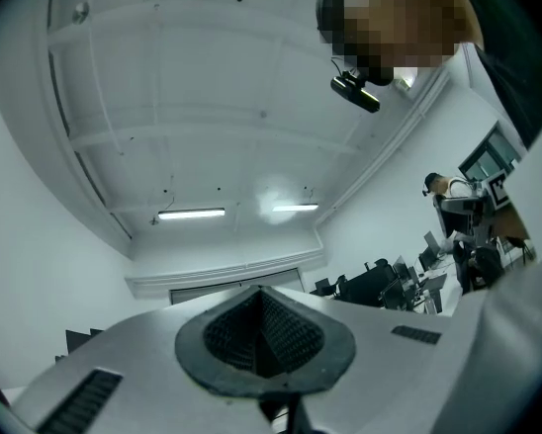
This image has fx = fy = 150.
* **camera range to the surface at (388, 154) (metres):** 2.65
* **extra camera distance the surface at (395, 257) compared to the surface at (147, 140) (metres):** 1.10
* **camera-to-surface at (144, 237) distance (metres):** 3.21
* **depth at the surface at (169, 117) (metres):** 1.57
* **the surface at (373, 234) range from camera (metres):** 3.30
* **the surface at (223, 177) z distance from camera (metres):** 2.79
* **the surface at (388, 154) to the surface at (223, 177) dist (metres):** 3.54
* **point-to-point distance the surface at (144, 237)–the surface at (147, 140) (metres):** 2.74
